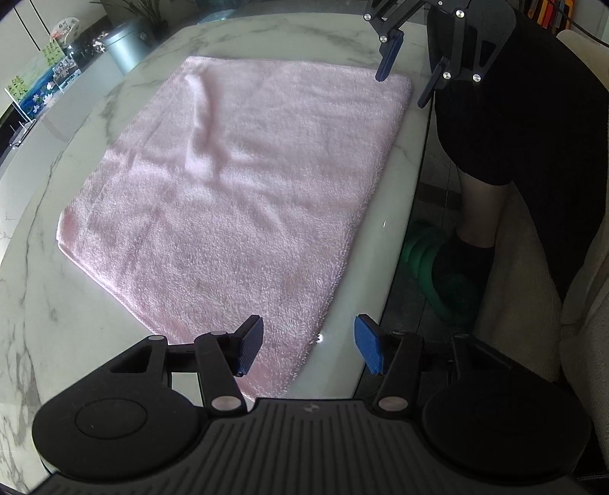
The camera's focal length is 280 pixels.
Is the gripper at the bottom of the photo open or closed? Open
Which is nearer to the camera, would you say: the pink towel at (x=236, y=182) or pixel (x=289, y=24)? the pink towel at (x=236, y=182)
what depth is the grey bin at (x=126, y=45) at 856 millimeters
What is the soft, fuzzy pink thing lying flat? A towel
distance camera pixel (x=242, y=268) 195 millimeters
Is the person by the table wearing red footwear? No, it's green
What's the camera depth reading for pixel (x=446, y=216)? 639 millimeters
